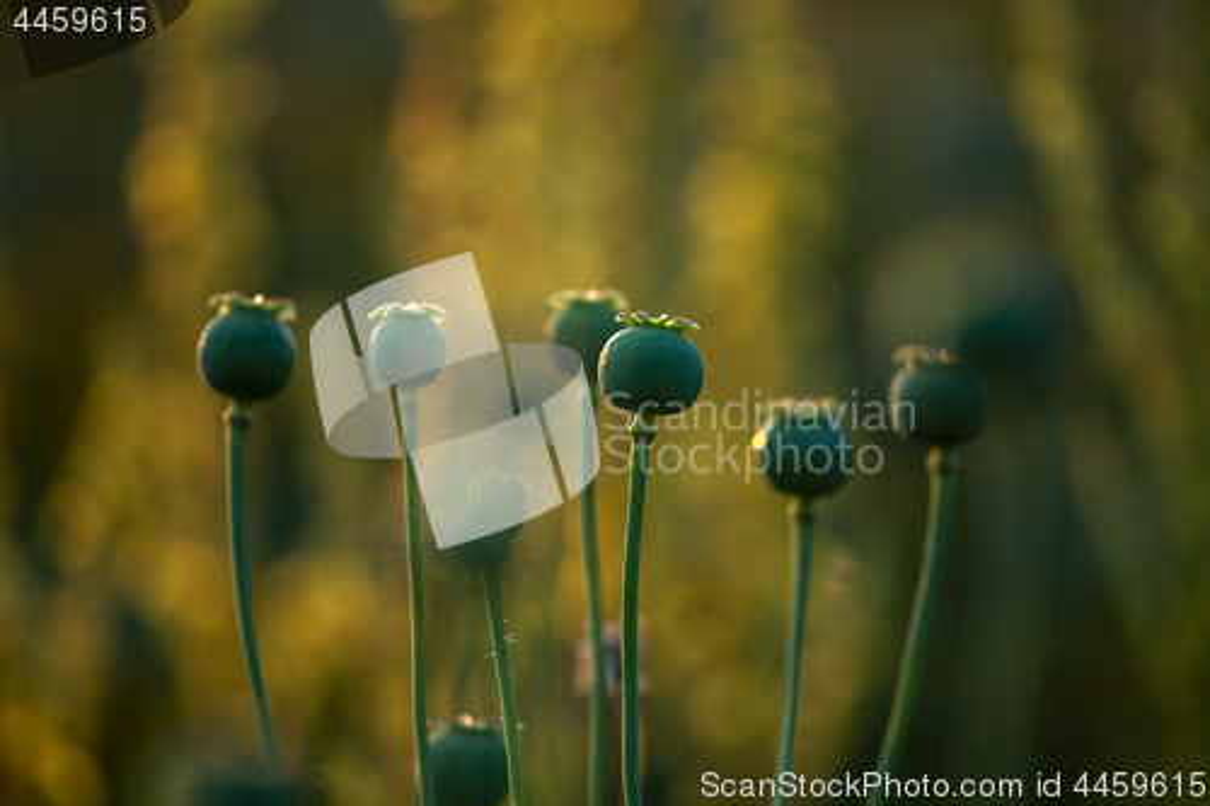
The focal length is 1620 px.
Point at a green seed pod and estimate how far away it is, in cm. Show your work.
Position in the image: (248, 347)
Edges: (243, 403), (255, 296)
Apparent size = √((255 - 243)² + (403 - 296)²) = 108 px
True size ≈ 3.9 cm
Distance = focal length × true size / apparent size = 1620 × 3.9 / 108 = 58.5 cm
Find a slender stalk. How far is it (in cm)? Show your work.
Position in the image: (632, 608)
Edges: (627, 802), (637, 415)
Apparent size = √((637 - 627)² + (802 - 415)²) = 387 px
True size ≈ 13.7 cm
Distance = focal length × true size / apparent size = 1620 × 13.7 / 387 = 57.3 cm
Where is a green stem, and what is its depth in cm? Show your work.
Position in the image: (243, 577)
Edges: (233, 403), (277, 785)
Apparent size = √((277 - 233)² + (785 - 403)²) = 385 px
True size ≈ 14.1 cm
Distance = focal length × true size / apparent size = 1620 × 14.1 / 385 = 59.3 cm
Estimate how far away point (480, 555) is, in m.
0.571
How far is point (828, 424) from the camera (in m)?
0.638
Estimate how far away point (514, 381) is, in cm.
62.6
